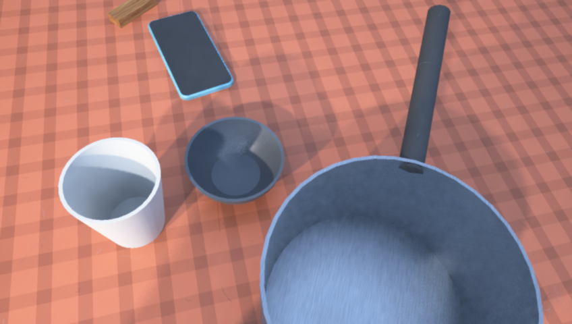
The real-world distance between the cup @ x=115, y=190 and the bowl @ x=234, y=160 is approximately 0.125 m.
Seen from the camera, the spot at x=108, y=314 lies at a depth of 0.377 m.
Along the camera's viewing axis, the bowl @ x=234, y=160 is 0.463 m out.
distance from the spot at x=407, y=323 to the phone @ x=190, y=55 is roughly 0.395 m
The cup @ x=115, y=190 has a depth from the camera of 0.412 m.
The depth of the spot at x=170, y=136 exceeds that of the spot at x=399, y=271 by 0.065 m.
